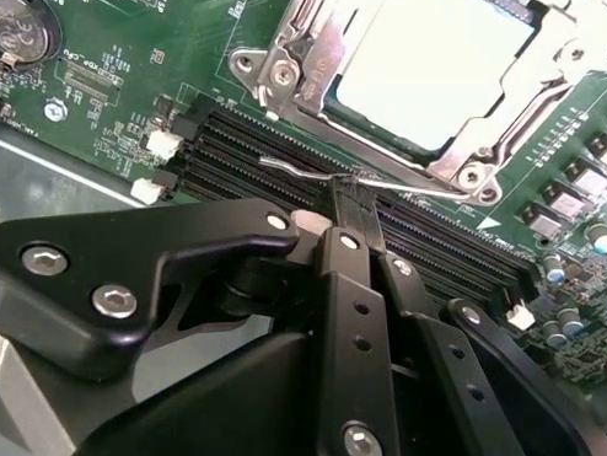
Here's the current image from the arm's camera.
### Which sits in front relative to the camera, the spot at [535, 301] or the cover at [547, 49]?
cover at [547, 49]

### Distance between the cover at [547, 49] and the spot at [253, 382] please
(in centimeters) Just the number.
12.2

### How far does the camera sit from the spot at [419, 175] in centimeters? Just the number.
16.6

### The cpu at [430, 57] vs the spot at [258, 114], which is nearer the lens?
cpu at [430, 57]

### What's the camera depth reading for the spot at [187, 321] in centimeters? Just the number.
10.6

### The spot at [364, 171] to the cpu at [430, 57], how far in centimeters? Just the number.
4.5

